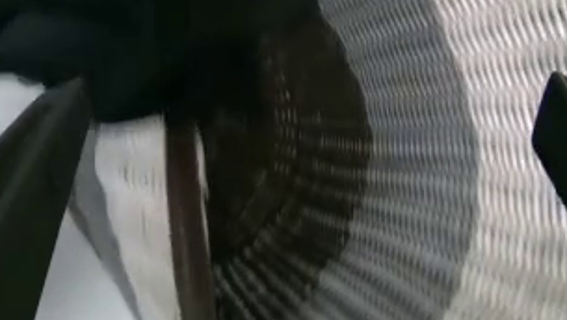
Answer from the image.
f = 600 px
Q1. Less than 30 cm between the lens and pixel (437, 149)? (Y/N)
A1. N

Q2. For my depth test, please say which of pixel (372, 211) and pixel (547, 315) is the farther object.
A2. pixel (372, 211)

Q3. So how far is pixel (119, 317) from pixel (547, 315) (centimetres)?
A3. 47.8

